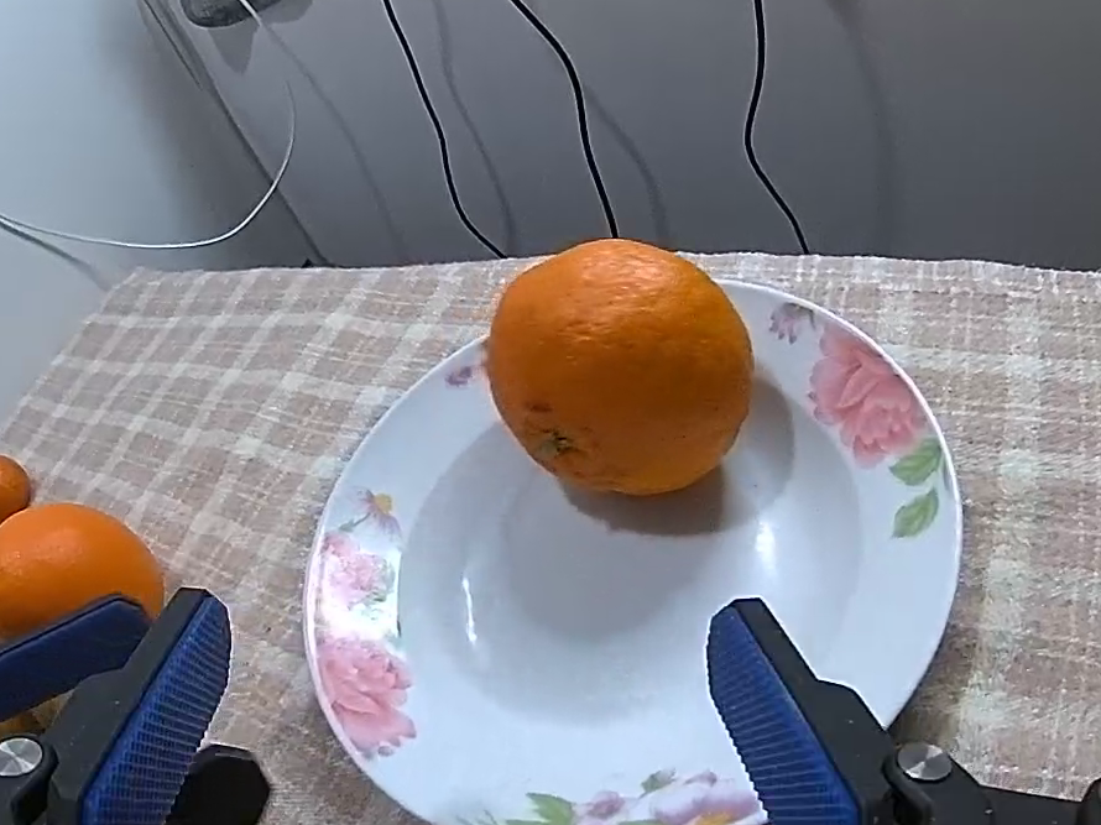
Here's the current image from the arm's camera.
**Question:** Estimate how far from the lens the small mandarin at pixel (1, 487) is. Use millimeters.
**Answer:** 366 mm or so.

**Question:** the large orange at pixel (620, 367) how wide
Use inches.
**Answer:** Something like 2.8 in.

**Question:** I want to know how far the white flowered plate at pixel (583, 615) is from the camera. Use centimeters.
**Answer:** 20.7 cm.

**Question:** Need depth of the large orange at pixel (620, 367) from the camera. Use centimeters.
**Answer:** Its depth is about 17.9 cm.

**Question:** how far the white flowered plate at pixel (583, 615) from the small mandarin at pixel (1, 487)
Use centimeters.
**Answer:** That's roughly 33.1 cm.

